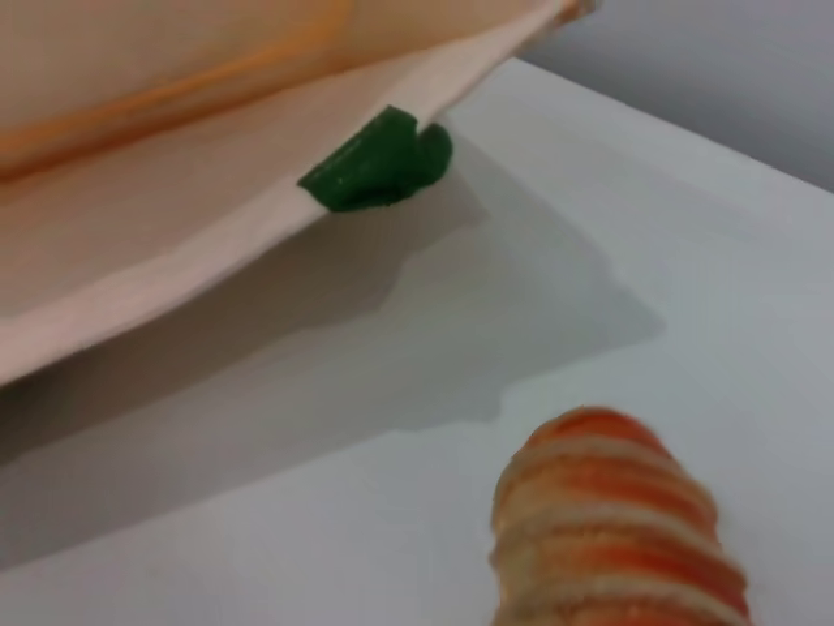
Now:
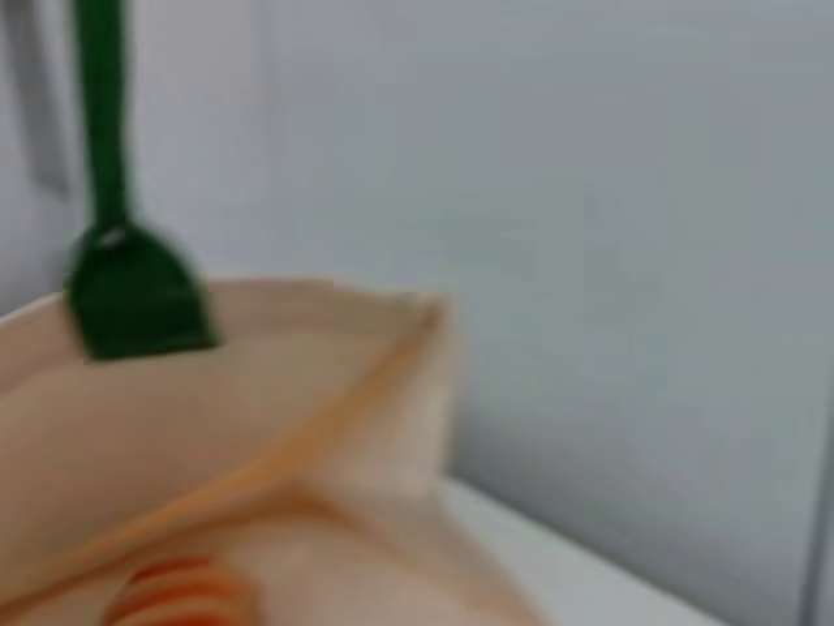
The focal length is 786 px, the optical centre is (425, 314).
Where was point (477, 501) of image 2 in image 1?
[584, 96]
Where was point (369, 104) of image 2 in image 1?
out of view
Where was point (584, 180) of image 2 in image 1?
out of view
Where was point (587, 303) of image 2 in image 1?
out of view
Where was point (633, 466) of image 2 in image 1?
[755, 47]
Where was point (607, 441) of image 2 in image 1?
[732, 21]
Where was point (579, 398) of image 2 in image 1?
out of view
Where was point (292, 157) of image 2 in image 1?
out of view
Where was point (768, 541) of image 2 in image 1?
out of view
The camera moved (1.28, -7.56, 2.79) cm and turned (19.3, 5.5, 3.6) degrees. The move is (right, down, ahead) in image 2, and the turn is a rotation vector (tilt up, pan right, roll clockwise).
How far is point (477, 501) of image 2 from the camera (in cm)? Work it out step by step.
Match in image 1: (584, 96)
Lens distortion: small
Corrected for the turn = (584, 96) rotated by (-19.3, -5.5, -3.6) degrees = (497, 361)
Shift in y = 361 − 501 = -140 px
Pixels from centre = 361 − 314 = 47 px
Depth = (focal length × move down − pixels from centre × move ahead) / shift = (786 × (-7.56) − 47 × 2.79) / (-140) = (-5942.16 − 131.13) / (-140) = -6073.29 / (-140) = 43.4 cm
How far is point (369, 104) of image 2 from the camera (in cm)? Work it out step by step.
Match in image 1: out of view, so can't triangulate
Estimated depth ≈ 45.0 cm
